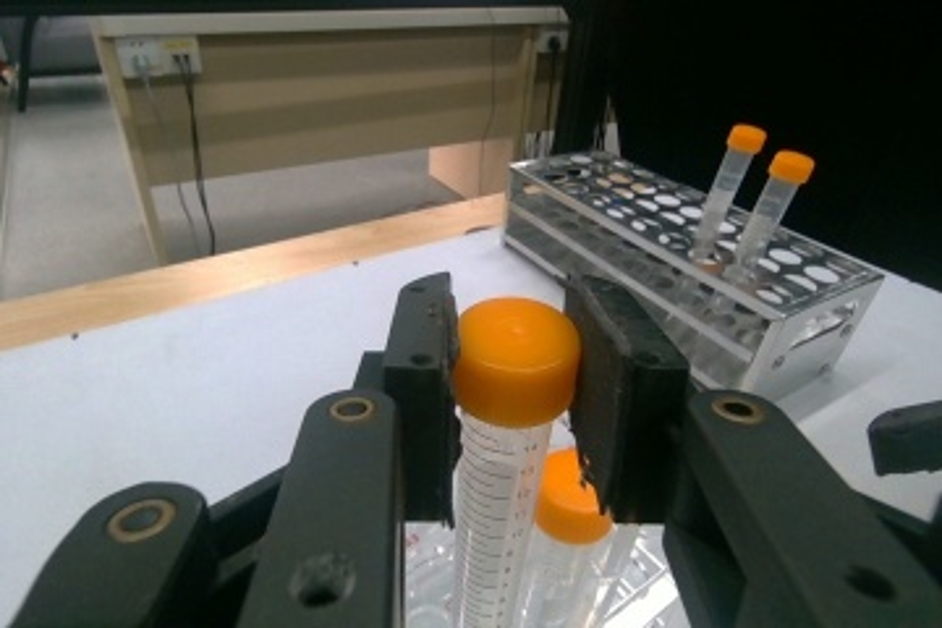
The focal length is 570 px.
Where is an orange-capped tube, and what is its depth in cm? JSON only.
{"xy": [532, 396], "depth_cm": 9.3}
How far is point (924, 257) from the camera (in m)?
0.94
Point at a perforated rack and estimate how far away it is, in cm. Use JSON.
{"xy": [603, 215], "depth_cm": 38.6}
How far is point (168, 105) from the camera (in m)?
1.36
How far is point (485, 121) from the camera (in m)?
1.80
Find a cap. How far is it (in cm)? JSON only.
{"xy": [791, 166], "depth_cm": 32.1}
